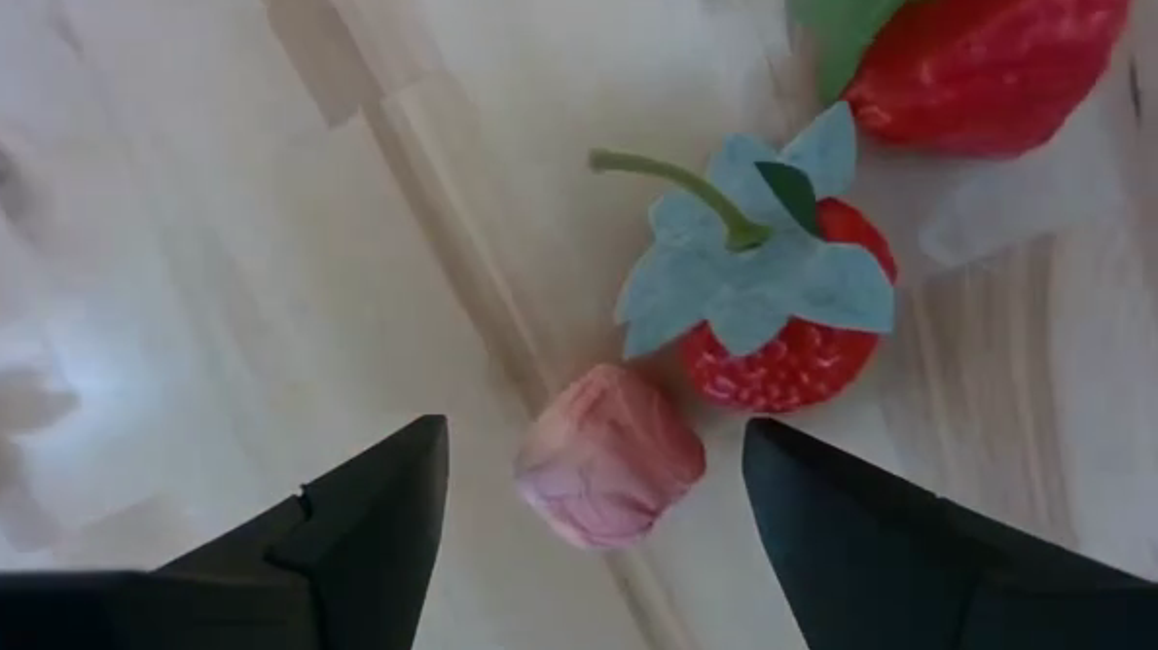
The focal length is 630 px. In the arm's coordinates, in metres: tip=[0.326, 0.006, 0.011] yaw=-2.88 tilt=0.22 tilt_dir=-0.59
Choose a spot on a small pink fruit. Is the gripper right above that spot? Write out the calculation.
Small pink fruit: pixel (608, 481)
Where the gripper would land: (598, 444)
Offset right in the picture ≈ 0.001 m
Offset up in the picture ≈ -0.002 m
Picture right, in the arm's axes = (cos(yaw), sin(yaw)) = (cos(-2.88), sin(-2.88)) = (-0.966, -0.259)
Picture up, in the arm's axes = (-sin(yaw), cos(yaw)) = (0.259, -0.966)
Move = offset right × picture right + offset up × picture up = 0.001 × (-0.966, -0.259) + (-0.002) × (0.259, -0.966) = (-0.001, 0.002) m
New position = tip + move = (0.326, 0.006) + (-0.001, 0.002) = (0.325, 0.008) m
Length of the move = √((-0.001)² + 0.002²) = 0.002 m
Lined up (within 0.02 m)? 0.002 < 0.02, so yes
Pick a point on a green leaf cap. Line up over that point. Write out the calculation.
Green leaf cap: pixel (746, 285)
Where the gripper would land: (598, 444)
Offset right in the picture ≈ 0.019 m
Offset up in the picture ≈ 0.030 m
Picture right, in the arm's axes = (cos(yaw), sin(yaw)) = (cos(-2.88), sin(-2.88)) = (-0.966, -0.259)
Picture up, in the arm's axes = (-sin(yaw), cos(yaw)) = (0.259, -0.966)
Move = offset right × picture right + offset up × picture up = 0.019 × (-0.966, -0.259) + 0.030 × (0.259, -0.966) = (-0.011, -0.034) m
New position = tip + move = (0.326, 0.006) + (-0.011, -0.034) = (0.315, -0.028) m
Length of the move = √((-0.011)² + (-0.034)²) = 0.036 m
Lined up before the move (within 0.02 m)? 0.036 ≥ 0.02, so no
